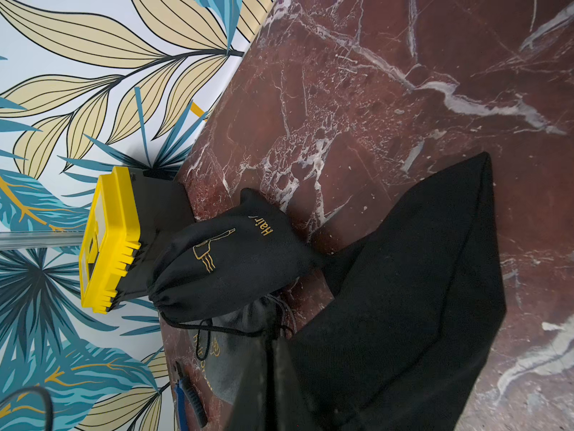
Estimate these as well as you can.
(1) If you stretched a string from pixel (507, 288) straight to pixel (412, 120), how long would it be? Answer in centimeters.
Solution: 16.6
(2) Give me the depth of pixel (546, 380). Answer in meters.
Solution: 0.204
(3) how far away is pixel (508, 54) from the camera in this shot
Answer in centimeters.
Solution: 21.8
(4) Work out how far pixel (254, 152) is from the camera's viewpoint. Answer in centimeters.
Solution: 42.8
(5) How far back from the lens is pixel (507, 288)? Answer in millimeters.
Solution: 218
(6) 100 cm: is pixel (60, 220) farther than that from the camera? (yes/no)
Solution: no
